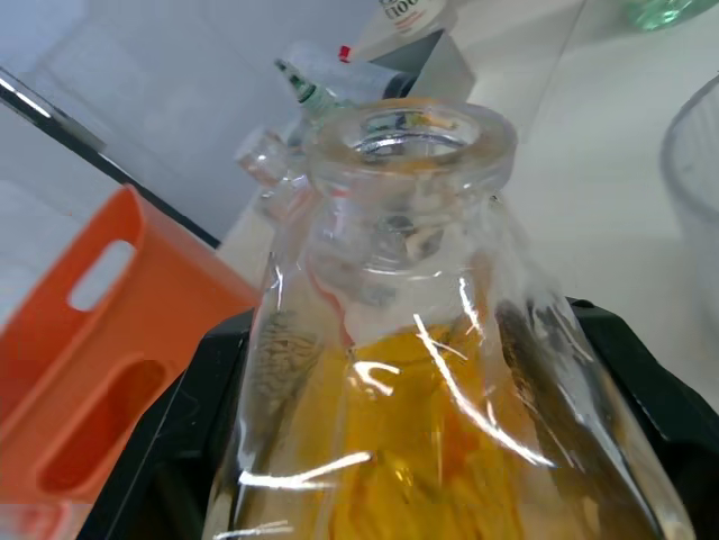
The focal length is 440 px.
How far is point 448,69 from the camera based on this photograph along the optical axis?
362mm

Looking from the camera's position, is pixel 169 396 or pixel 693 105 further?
pixel 693 105

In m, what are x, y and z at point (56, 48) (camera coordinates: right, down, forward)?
(-0.382, -0.280, 0.556)

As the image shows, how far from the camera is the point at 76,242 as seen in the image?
375mm

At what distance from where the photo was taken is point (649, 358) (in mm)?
67

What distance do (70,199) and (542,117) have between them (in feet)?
1.604

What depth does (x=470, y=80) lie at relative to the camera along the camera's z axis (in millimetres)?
381

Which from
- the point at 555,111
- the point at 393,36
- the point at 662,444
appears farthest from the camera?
the point at 393,36

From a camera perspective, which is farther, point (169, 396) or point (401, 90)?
point (401, 90)

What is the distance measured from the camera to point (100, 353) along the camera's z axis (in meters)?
0.198

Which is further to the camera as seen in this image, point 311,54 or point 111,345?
point 311,54

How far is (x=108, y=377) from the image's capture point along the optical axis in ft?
0.661

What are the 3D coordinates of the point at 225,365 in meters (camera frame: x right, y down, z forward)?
(-0.020, 0.015, 0.068)

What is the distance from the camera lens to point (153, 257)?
219 millimetres

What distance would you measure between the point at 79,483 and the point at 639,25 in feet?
1.372

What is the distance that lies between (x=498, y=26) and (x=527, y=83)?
4.62 inches

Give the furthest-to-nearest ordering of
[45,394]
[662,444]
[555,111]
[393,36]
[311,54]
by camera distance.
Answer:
[393,36]
[311,54]
[555,111]
[45,394]
[662,444]

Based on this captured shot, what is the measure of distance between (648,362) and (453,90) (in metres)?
0.340

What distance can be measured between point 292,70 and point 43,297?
288 millimetres

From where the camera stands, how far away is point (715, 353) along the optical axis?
0.159 meters

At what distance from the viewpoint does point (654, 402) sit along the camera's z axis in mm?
62

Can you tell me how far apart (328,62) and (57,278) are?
0.999ft

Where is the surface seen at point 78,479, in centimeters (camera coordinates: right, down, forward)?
(-13.3, 10.0, 20.8)
